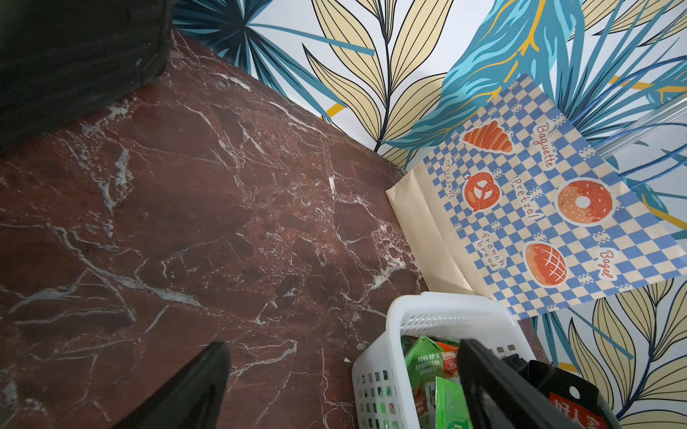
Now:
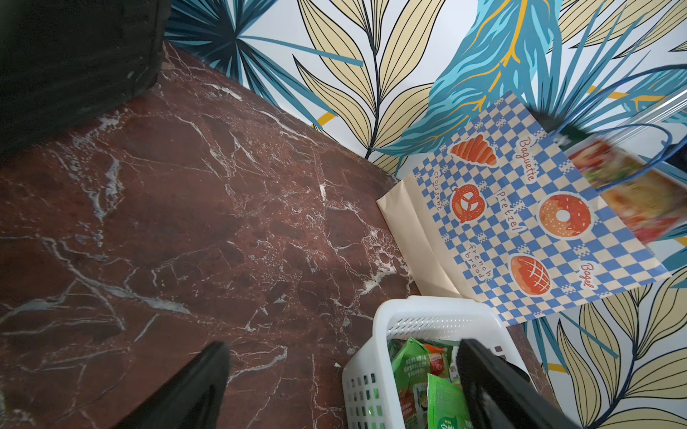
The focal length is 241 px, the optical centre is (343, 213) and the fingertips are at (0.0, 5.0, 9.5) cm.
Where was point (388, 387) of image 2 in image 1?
[402, 385]
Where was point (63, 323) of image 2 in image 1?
[74, 312]
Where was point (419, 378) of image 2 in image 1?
[431, 376]
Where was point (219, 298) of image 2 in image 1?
[229, 290]
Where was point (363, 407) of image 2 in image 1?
[374, 403]
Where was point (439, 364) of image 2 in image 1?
[453, 363]
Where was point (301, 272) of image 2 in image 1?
[310, 266]
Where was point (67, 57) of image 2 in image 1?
[75, 41]
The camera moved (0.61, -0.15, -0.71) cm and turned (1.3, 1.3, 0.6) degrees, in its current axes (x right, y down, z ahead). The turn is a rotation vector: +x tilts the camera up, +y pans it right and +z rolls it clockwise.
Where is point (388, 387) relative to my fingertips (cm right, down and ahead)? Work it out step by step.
In image 1: (402, 385)
Lens distortion: small
Without the rotation = (402, 385) rotated by (-1.3, -1.3, -0.6) degrees = (399, 392)
Shift in x = 399 − 388 = 11 px
Pixels from centre = 399 − 343 = 56 px
Depth = (focal length × move right − pixels from centre × move ahead) ÷ shift = (241 × 0.61 − 56 × (-0.71)) ÷ 11 = (147.01 − (-39.76)) ÷ 11 = 186.77 ÷ 11 = 17.0 cm
Right of the camera ≈ 3.2 cm
Down from the camera ≈ 11.5 cm
Offset = (right, down, depth) − fingertips = (3.2, 11.5, 17.0) − (0.0, 5.0, 9.5) = (3.2, 6.5, 7.5) cm
Between the fingers? no
